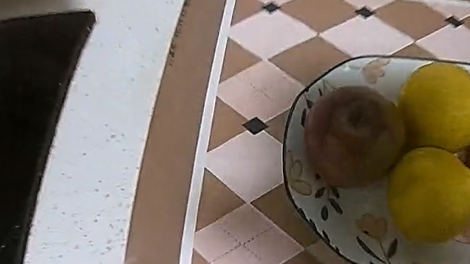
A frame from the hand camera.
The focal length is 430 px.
How far off is the dark stove from whoever took this picture?
12.1 in.

From where this photo was taken, how far away is the brown apple?
9.4 in.

Teleop here, how wide is the brown apple so I can set the jaws?
2.4 in.

Estimate the distance between the camera and the floral oval plate.
10.2 in.

